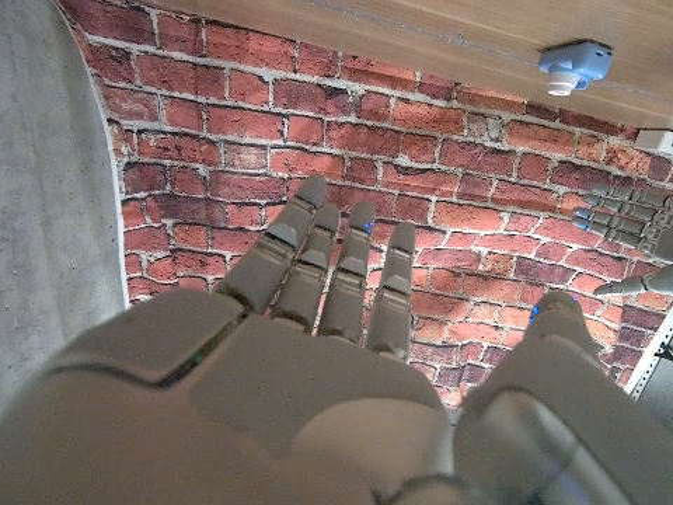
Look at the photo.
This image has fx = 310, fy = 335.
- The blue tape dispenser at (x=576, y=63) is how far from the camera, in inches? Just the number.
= 14.3
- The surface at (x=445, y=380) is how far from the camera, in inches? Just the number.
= 35.7
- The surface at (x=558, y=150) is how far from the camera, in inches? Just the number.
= 29.5
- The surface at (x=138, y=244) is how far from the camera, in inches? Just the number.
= 29.7
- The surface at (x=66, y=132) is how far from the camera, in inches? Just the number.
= 25.5
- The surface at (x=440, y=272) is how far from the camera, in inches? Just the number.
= 34.6
